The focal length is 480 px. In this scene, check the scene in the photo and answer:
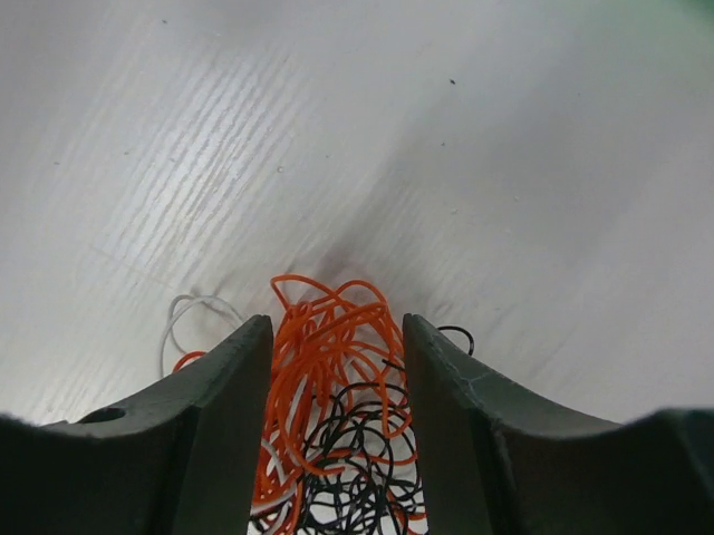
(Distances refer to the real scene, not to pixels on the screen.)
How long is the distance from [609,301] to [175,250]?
0.567 ft

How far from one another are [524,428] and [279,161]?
0.459 feet

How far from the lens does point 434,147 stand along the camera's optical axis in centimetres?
17.9

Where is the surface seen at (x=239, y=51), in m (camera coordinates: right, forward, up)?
(-0.042, 0.170, 0.077)

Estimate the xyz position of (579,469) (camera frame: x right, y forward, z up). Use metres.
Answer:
(0.021, 0.047, -0.019)

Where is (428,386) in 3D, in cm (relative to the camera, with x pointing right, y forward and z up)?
(1.6, 10.7, -2.6)

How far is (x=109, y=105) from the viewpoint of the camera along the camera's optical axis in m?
0.174

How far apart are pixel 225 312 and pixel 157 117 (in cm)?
7.9

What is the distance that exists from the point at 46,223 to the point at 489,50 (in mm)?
179

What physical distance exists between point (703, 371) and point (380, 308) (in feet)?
0.449

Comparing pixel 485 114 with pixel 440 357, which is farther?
pixel 485 114

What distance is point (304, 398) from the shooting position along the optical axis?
185 mm

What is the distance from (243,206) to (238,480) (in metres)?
0.109

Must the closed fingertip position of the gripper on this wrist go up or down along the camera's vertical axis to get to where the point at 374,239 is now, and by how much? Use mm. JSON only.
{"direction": "up", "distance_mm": 28}

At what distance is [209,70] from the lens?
0.171 metres

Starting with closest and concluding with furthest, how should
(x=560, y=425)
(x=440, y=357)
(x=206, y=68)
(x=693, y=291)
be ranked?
(x=560, y=425)
(x=440, y=357)
(x=206, y=68)
(x=693, y=291)

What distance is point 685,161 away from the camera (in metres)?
0.181

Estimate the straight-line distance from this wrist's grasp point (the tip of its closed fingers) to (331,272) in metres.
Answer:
0.043

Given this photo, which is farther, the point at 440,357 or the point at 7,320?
the point at 7,320

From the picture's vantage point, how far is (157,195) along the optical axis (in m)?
0.182

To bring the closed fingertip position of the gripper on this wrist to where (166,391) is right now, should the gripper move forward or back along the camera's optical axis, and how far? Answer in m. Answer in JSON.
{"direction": "back", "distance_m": 0.063}

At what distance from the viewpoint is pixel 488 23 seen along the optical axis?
0.169m

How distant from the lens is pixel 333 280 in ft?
0.624

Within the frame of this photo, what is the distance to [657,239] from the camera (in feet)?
0.618

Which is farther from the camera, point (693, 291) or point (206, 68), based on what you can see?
point (693, 291)

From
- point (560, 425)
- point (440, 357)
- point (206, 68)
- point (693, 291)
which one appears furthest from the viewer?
point (693, 291)

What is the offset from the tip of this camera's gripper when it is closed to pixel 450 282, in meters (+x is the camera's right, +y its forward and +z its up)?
(0.043, 0.042, 0.011)
